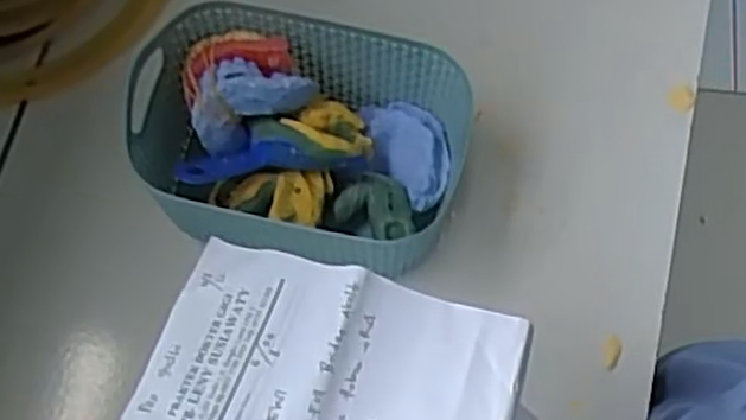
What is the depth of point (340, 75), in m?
0.47
